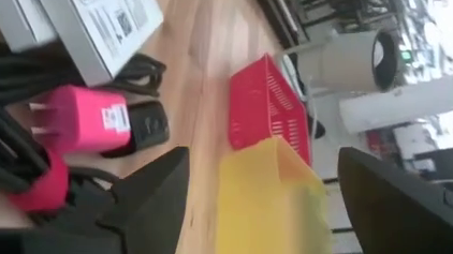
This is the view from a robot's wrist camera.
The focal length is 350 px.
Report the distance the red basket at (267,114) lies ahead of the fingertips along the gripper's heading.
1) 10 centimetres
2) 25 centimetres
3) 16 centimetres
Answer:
2
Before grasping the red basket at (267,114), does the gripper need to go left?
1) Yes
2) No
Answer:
2
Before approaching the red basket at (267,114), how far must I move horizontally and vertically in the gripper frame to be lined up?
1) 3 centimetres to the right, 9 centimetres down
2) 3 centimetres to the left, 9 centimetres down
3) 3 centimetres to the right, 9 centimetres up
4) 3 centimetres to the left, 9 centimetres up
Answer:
1
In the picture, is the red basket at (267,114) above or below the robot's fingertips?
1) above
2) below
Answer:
1
